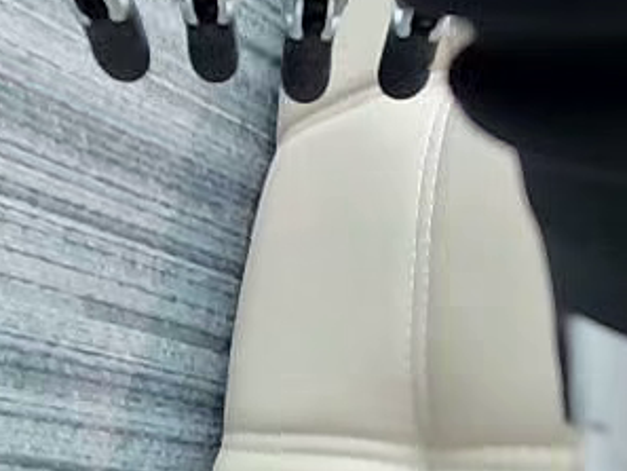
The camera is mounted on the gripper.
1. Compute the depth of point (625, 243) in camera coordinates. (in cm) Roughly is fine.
5 centimetres
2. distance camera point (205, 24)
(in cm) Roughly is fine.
17 centimetres
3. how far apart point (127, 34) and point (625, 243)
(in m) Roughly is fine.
0.14 metres
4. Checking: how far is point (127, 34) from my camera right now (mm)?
158 millimetres
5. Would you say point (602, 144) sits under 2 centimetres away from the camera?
No
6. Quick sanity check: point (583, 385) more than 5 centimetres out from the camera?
Yes
